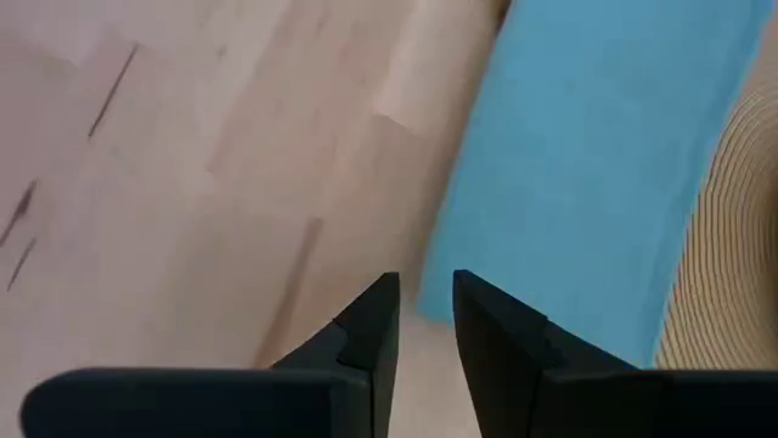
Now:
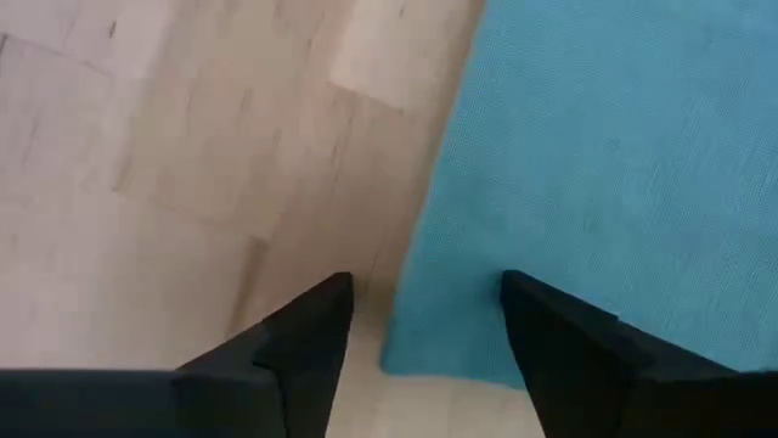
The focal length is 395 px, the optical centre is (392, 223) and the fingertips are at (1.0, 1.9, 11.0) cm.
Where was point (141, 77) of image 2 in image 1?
[239, 91]
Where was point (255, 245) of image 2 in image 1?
[314, 221]
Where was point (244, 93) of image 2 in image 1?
[315, 114]
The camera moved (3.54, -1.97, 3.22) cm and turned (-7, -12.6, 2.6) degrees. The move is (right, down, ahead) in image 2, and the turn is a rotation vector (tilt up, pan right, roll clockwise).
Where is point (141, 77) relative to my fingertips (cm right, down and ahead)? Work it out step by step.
Same point in image 1: (239, 91)
Lens distortion: small
With the camera's turn undone = (239, 91) rotated by (7, 12.6, -2.6) degrees = (321, 50)
Parallax in x = 321 - 141 = 180 px
Pixels from centre = 321 - 392 = -71 px
Depth = (focal length × move right - pixels from centre × move ahead) / parallax = (395 × 3.54 - (-71) × 3.22) / 180 = (1398.3 - (-228.62)) / 180 = 1626.92 / 180 = 9.0 cm
Right of the camera = (x - centre x) × depth / focal length = (141 - 392) × 9.0 / 395 = -5.7 cm
Down from the camera = (y - centre y) × depth / focal length = (77 - 223) × 9.0 / 395 = -3.3 cm
From the fingertips = (right, down, depth) - fingertips = (-5.7, -3.3, 9.0) - (1.0, 1.9, 11.0) = (-6.7, -5.2, -2.0) cm
Between the fingers? no
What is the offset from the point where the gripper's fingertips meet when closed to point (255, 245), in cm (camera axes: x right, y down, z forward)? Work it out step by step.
Same point in image 1: (314, 221)
Lens distortion: small
With the camera's turn undone = (314, 221) rotated by (7, 12.6, -2.6) degrees = (401, 174)
Parallax in x = 401 - 255 = 146 px
Pixels from centre = 401 - 392 = 9 px
Depth = (focal length × move right - pixels from centre × move ahead) / parallax = (395 × 3.54 - 9 × 3.22) / 146 = (1398.3 - 28.98) / 146 = 1369.32 / 146 = 9.4 cm
Right of the camera = (x - centre x) × depth / focal length = (255 - 392) × 9.4 / 395 = -3.3 cm
Down from the camera = (y - centre y) × depth / focal length = (245 - 223) × 9.4 / 395 = 0.5 cm
From the fingertips = (right, down, depth) - fingertips = (-3.3, 0.5, 9.4) - (1.0, 1.9, 11.0) = (-4.3, -1.4, -1.6) cm
Between the fingers? no
